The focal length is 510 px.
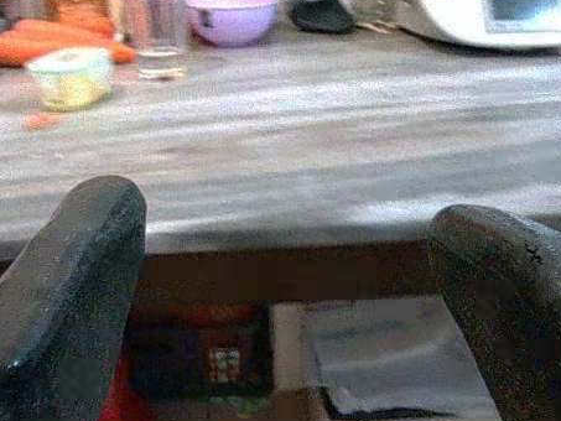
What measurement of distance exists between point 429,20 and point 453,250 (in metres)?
0.646

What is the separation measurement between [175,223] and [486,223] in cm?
24.0

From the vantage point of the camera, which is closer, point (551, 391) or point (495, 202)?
point (551, 391)

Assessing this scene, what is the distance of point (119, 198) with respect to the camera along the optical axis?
0.286ft

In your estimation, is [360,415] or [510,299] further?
[360,415]

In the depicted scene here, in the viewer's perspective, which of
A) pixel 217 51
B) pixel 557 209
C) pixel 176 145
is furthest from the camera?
pixel 217 51

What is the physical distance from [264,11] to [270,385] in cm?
72.9

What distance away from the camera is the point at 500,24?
25.40 inches

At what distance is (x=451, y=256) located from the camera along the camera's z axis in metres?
0.098

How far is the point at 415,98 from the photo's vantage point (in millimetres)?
505

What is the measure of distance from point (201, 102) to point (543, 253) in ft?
1.528

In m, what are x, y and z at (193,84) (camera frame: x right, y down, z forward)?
(-0.099, -0.144, 0.564)

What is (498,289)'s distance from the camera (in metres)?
0.082

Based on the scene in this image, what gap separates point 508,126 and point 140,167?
12.27 inches

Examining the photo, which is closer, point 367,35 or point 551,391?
point 551,391

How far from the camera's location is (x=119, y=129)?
1.465 ft

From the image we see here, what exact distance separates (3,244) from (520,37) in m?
0.636

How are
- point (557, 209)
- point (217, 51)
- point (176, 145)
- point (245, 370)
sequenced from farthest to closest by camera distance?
point (245, 370)
point (217, 51)
point (176, 145)
point (557, 209)

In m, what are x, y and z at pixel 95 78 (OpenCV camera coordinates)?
(-0.188, -0.135, 0.498)

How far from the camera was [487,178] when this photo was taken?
0.352 meters

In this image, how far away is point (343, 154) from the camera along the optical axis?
0.392 m

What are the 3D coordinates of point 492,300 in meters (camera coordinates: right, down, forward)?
(0.034, 0.014, 0.084)

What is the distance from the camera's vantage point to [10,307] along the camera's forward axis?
61 mm
